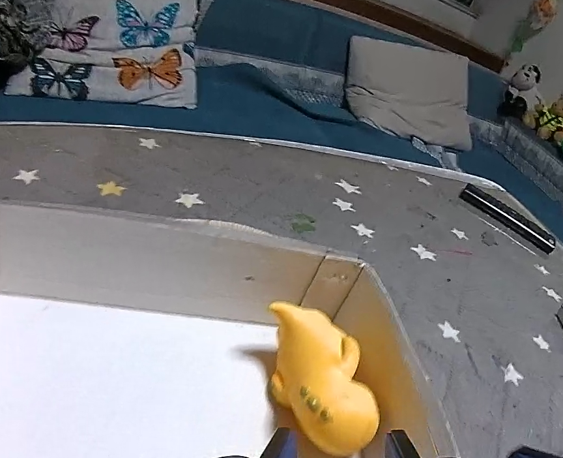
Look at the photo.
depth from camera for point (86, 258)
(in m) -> 0.283
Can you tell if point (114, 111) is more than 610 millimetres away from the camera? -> yes
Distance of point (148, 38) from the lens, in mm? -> 1423
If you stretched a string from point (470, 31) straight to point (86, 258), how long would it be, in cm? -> 311.0
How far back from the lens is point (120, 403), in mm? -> 248
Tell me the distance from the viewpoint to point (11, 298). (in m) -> 0.282
